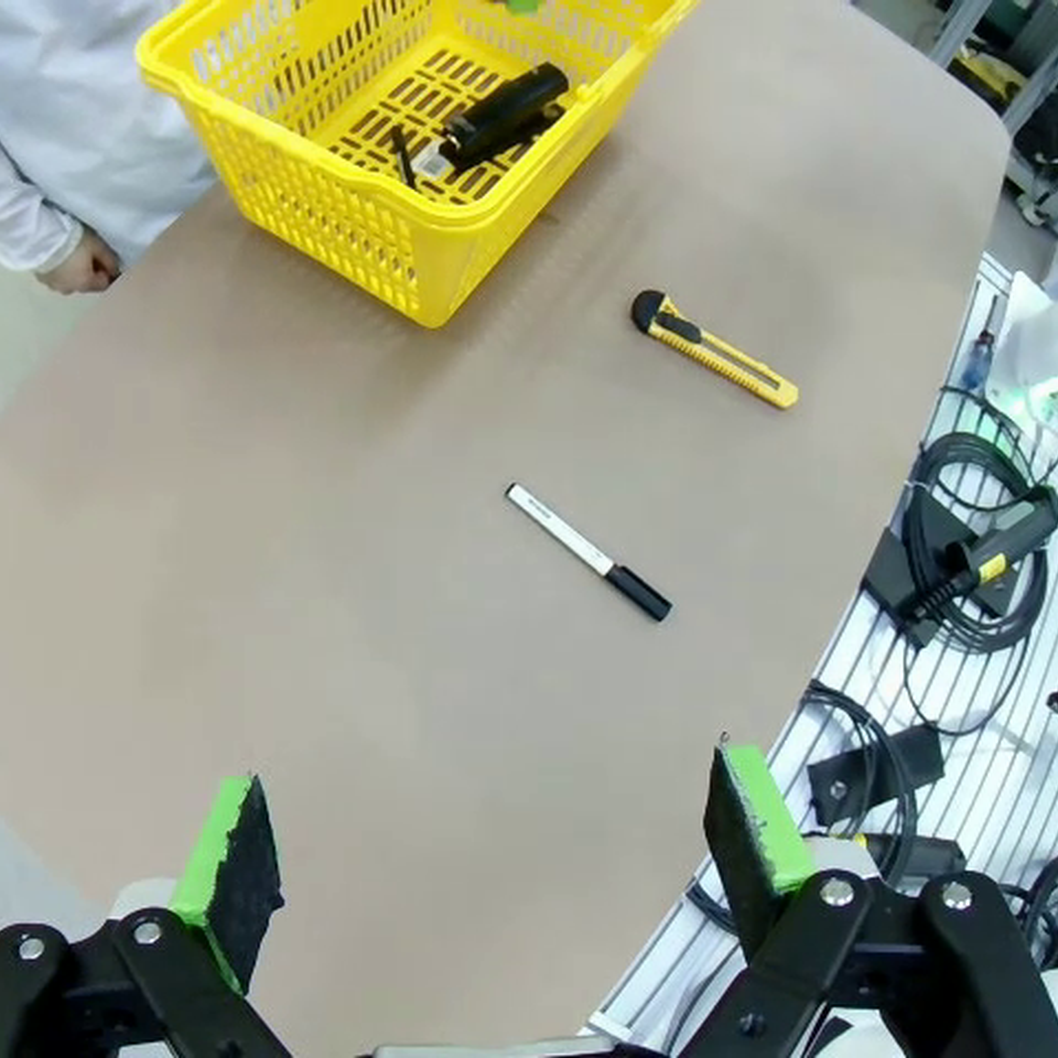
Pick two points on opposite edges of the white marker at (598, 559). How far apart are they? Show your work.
Real span ≈ 13.5 cm
Endpoints: (510, 487), (665, 614)
Apparent span = √((665 - 510)² + (614 - 487)²) = 200 px
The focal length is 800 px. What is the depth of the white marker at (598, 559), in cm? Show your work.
Distance = focal length · real span / apparent span = 800 · 13.5 / 200 = 54.0 cm
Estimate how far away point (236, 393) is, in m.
0.55
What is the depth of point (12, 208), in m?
0.65
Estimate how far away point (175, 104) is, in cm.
62.5
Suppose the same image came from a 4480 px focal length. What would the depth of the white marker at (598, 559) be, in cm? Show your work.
Distance = focal length · real span / apparent span = 4480 · 13.5 / 200 = 302.4 cm
